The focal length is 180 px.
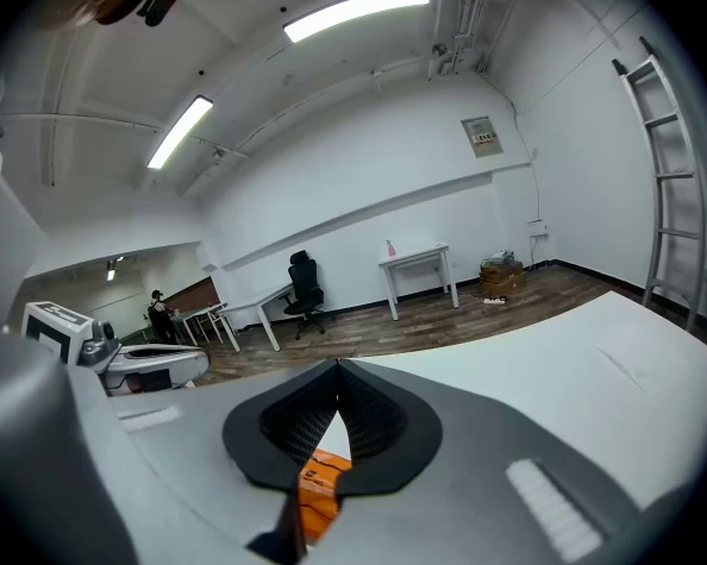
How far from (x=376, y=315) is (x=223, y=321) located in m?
2.172

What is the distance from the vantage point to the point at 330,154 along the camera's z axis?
1.941 meters

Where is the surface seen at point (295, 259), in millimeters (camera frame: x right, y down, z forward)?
(-838, -329, 2498)

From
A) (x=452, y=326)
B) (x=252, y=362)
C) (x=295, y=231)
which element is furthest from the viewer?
(x=295, y=231)

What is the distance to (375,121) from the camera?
5.607ft

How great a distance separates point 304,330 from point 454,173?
2.805 m

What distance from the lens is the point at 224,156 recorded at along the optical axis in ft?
5.778

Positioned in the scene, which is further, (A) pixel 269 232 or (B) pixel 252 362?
(A) pixel 269 232

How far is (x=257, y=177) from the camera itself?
2.221m

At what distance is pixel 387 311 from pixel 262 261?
210.2 cm

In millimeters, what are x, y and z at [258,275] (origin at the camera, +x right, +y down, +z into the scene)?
(-1605, -119, 2798)

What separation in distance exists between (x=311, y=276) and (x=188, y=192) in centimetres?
274.3

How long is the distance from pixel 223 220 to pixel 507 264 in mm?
4191

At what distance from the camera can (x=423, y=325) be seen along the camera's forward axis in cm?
172.2

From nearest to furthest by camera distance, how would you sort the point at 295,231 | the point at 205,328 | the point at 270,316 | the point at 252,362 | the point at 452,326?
the point at 452,326 → the point at 252,362 → the point at 295,231 → the point at 270,316 → the point at 205,328

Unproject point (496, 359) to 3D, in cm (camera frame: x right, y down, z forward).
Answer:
(27.1, 14.6, 27.2)

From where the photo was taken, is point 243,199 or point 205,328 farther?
point 205,328

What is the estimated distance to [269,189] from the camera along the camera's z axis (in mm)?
2244

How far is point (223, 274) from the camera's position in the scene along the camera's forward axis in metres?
2.881

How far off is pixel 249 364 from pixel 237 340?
1083 mm

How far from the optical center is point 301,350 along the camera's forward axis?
6.441ft

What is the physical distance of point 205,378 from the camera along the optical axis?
5.753ft

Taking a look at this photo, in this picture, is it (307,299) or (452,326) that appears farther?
(307,299)
